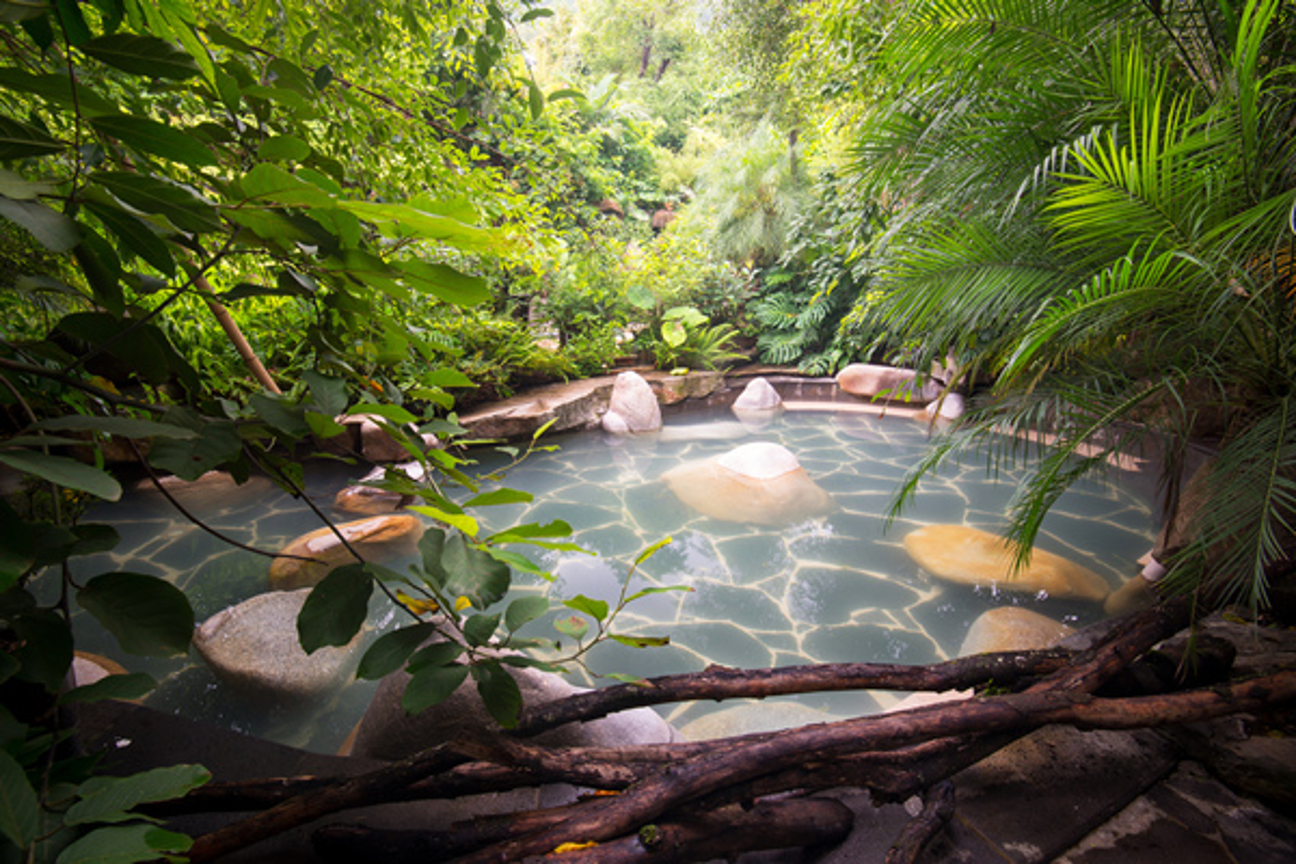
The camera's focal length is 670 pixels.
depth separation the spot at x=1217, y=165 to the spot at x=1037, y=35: 0.35 m
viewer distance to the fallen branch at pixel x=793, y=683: 1.45 m
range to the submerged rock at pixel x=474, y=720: 1.74 m
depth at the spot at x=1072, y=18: 2.11 m
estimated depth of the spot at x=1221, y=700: 1.45 m
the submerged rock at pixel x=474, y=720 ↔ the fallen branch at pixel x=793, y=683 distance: 0.85 m
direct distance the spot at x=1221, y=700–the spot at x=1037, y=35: 1.97 m
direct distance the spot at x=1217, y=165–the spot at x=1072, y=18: 0.71 m
